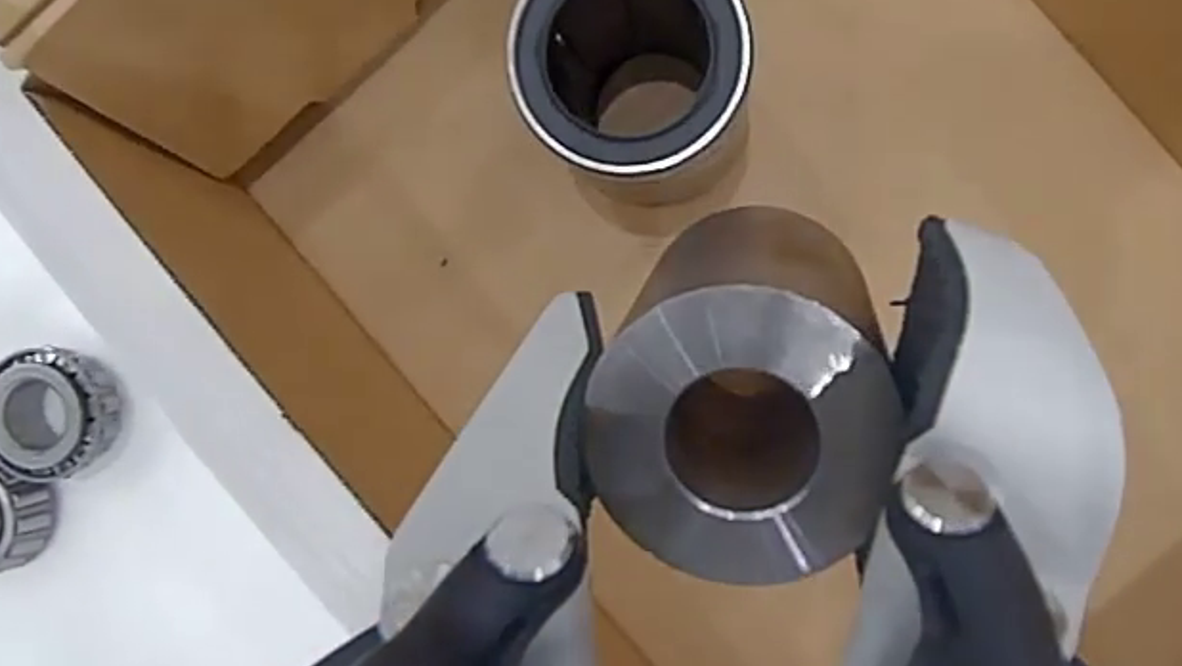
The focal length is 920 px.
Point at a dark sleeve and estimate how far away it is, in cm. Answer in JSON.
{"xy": [632, 54], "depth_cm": 22.8}
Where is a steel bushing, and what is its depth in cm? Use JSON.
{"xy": [737, 427], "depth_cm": 11.4}
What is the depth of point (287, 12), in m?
0.227
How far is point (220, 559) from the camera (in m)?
0.267
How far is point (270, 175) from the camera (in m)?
0.261
